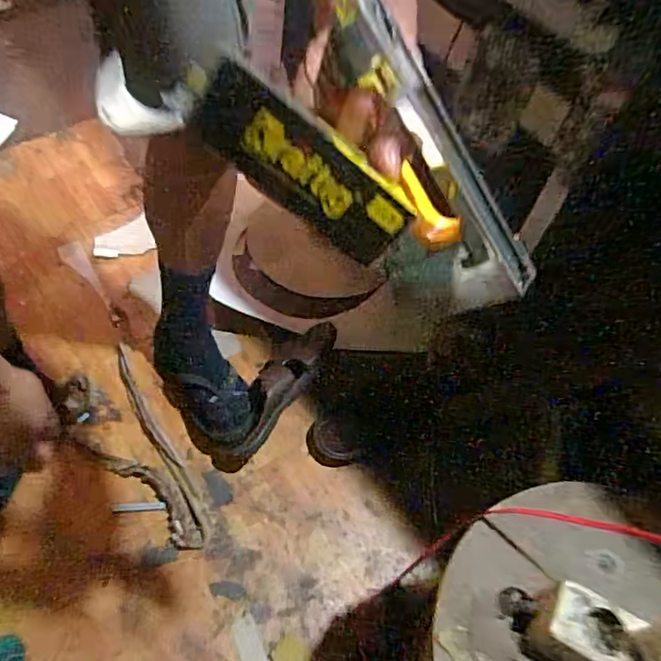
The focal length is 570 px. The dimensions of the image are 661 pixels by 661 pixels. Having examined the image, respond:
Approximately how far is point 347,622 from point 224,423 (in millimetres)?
333

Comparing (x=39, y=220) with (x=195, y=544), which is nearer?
(x=195, y=544)

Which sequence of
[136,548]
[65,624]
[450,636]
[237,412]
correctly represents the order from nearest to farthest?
[450,636]
[65,624]
[136,548]
[237,412]

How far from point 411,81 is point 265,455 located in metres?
0.640

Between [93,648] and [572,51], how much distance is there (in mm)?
1227

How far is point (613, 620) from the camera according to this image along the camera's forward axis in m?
0.480

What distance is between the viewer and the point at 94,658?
24.29 inches

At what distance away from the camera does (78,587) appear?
2.197ft

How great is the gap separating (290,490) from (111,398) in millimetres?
317

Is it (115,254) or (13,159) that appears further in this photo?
(13,159)

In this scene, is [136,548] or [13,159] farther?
[13,159]

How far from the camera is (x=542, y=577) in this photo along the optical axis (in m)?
0.535

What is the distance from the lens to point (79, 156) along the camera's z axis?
116.2 centimetres

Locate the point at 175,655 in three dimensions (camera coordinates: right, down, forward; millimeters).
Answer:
(-195, 413, 648)

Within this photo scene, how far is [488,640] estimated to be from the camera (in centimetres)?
48.0

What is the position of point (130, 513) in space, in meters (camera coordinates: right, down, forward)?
(-0.282, 0.257, 0.741)

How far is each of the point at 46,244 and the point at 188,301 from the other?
338 millimetres

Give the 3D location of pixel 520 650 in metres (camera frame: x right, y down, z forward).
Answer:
(0.164, 0.278, 0.485)

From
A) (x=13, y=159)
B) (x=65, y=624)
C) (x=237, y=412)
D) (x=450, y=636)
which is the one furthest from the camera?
(x=13, y=159)

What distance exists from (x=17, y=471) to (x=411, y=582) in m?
0.585

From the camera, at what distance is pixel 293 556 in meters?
0.773

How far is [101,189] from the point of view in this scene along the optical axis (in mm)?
1121

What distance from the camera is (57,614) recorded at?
2.104 feet
